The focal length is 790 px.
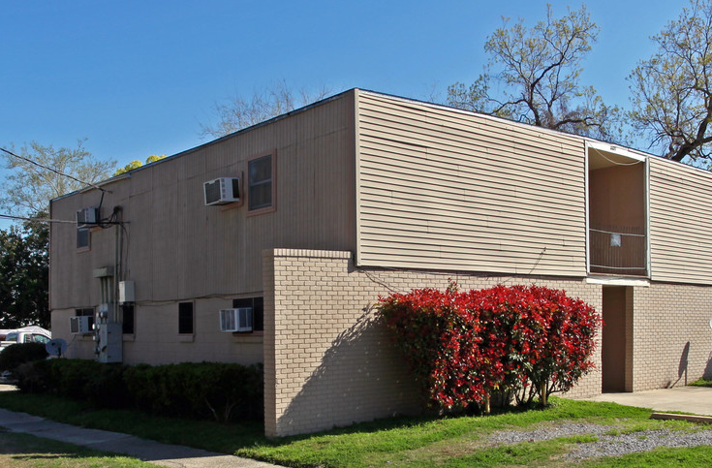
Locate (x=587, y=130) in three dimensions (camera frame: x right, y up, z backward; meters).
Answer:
(10.57, 4.73, -35.58)

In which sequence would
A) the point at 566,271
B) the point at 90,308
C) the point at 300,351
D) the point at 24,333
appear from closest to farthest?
the point at 300,351
the point at 566,271
the point at 90,308
the point at 24,333

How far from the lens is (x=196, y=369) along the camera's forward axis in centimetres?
1325

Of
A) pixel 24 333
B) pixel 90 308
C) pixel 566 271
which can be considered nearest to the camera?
pixel 566 271

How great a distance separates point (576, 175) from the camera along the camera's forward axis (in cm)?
1606

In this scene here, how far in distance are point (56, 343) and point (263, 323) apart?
8.34 m

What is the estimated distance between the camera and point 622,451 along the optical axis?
9377 mm

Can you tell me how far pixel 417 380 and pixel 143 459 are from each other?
159 inches

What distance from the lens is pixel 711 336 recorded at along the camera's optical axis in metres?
19.7

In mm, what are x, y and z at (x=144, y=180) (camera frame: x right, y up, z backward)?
(-4726, 1190, -18007)

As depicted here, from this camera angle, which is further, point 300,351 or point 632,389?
point 632,389

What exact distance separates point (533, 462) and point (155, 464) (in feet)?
15.7

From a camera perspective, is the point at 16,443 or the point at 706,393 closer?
the point at 16,443

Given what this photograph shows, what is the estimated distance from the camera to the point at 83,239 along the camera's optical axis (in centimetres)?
2050

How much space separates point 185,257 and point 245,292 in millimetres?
2470

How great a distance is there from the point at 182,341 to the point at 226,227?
2654mm

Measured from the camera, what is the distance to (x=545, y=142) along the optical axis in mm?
15575

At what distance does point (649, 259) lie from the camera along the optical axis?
57.9 feet

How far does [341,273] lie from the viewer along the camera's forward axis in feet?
39.2

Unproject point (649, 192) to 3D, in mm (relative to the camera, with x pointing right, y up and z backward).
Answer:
(6775, 965, -17888)

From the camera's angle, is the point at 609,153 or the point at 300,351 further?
the point at 609,153

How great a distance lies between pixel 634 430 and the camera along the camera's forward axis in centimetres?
1090

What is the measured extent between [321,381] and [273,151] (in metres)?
4.44
